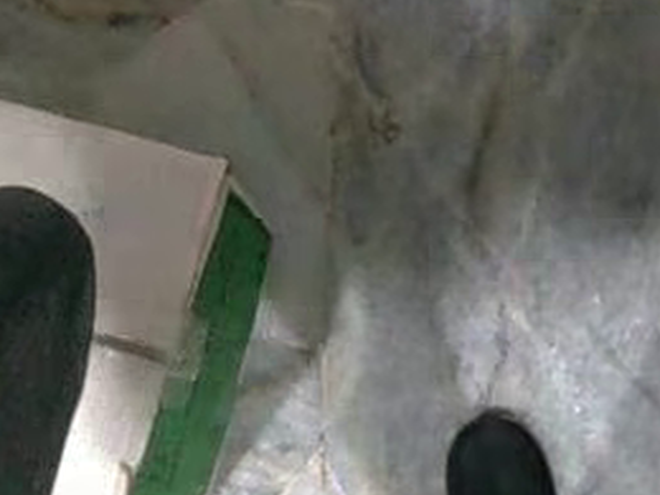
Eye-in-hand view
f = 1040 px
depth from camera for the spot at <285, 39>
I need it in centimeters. approximately 68.9 centimeters
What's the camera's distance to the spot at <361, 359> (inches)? approximately 26.7 inches
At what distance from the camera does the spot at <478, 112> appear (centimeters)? approximately 67.3 centimeters
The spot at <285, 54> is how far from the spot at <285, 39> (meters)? approximately 0.010 meters
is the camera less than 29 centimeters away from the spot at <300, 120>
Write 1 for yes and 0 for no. 0
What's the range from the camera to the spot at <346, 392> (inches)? approximately 26.7 inches
